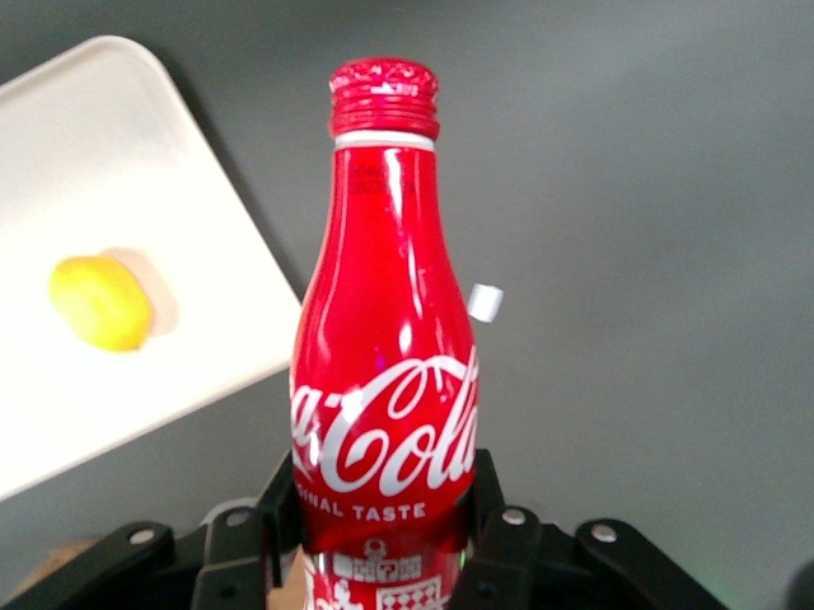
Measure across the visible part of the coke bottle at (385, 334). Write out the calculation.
Real span: about 4.2 cm
Endpoints: (298, 334), (472, 334)
Span in pixels = 472 - 298 = 174 px
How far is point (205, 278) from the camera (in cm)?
39.1
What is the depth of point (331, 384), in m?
0.110
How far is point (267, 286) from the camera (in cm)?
39.5
